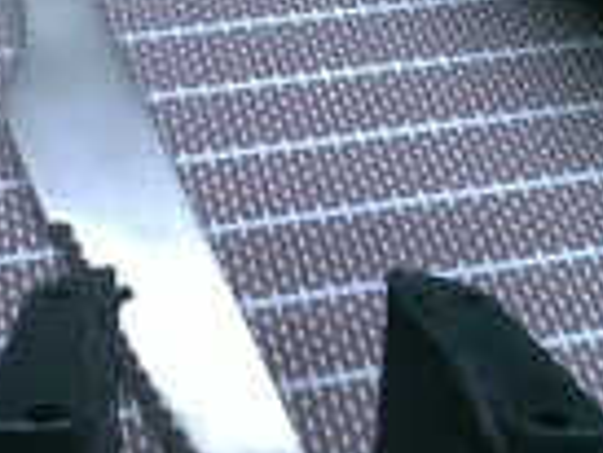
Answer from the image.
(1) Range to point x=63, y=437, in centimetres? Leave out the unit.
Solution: 6.9
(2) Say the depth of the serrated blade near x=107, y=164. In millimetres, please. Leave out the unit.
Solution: 139
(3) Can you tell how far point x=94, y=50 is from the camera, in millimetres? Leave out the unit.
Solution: 150
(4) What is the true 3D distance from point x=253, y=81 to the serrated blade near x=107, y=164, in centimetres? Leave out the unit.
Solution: 2.8
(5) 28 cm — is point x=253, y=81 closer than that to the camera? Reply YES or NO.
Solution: YES.
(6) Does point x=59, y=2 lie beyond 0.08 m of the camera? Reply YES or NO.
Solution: YES.
